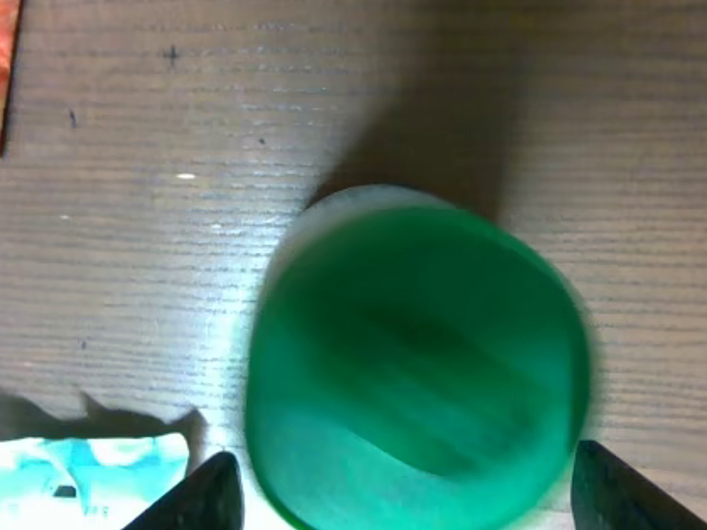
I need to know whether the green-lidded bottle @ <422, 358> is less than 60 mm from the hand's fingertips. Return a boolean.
true
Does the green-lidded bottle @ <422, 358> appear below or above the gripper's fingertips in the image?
above
